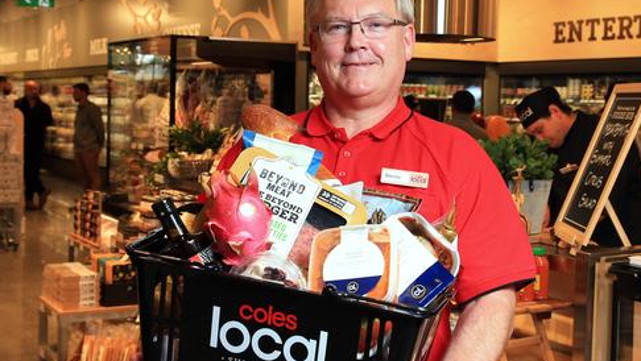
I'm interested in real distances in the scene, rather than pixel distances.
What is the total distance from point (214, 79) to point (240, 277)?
756 cm

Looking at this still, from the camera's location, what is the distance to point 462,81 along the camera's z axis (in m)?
12.0

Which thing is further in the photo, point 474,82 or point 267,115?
point 474,82

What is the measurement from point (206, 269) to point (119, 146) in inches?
341

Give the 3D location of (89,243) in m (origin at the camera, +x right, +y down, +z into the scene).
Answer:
(-1.58, 0.43, 6.42)

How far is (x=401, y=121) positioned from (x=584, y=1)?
368 inches

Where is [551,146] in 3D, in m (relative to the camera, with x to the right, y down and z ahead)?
(1.28, -0.19, 5.30)

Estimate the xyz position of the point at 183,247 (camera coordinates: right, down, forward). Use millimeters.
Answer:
(-198, 97, 1373)

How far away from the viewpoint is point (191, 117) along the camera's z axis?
27.5ft

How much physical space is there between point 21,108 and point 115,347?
10.3m

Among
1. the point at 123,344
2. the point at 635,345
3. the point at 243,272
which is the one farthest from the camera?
the point at 123,344

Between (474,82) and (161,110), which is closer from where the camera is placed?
(161,110)

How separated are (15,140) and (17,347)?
4.37m

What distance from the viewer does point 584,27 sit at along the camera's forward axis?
34.7ft

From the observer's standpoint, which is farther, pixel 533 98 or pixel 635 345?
pixel 533 98

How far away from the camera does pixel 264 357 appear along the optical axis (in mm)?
1270

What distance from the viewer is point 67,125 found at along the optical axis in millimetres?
19051

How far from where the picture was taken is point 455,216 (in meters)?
1.67

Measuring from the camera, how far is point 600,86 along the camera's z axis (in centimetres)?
1048

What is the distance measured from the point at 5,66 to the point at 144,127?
49.6 ft

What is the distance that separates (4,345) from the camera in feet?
20.4

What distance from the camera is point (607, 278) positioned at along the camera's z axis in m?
2.74

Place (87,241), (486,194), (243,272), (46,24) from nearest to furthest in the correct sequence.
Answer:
1. (243,272)
2. (486,194)
3. (87,241)
4. (46,24)
